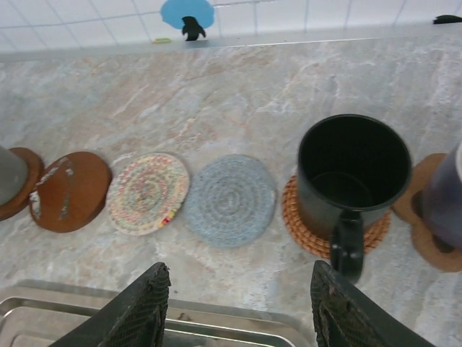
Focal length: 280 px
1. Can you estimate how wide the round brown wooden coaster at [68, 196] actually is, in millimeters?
about 107 mm
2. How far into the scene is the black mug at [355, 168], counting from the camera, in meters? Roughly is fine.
about 0.28 m
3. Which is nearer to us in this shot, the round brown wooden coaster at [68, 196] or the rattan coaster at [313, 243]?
the rattan coaster
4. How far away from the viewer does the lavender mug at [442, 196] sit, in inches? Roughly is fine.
about 9 in
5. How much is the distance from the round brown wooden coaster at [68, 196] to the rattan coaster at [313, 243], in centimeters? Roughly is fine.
about 30 cm
